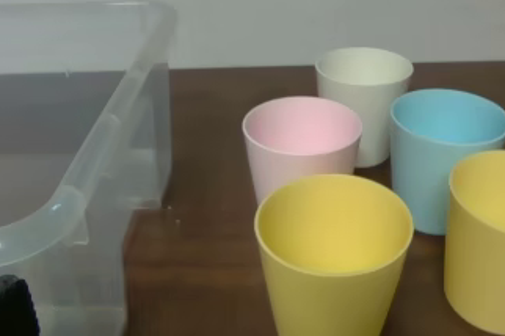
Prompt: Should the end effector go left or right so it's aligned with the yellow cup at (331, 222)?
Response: Right

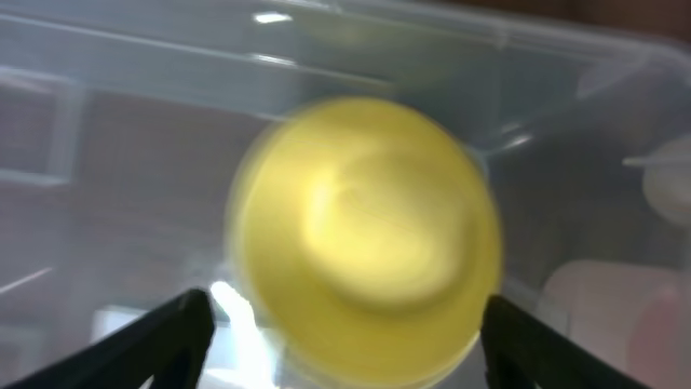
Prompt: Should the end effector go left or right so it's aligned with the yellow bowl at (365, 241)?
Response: Right

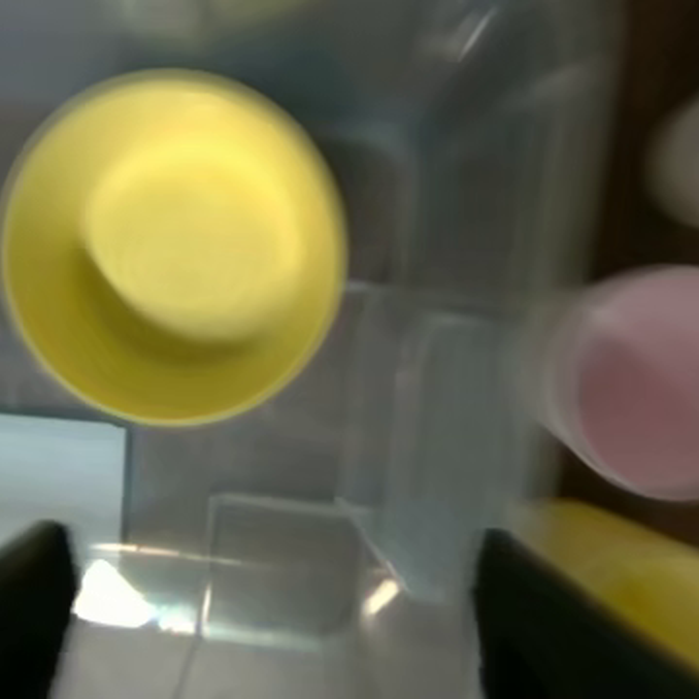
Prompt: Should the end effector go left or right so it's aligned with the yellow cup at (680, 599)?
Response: Right

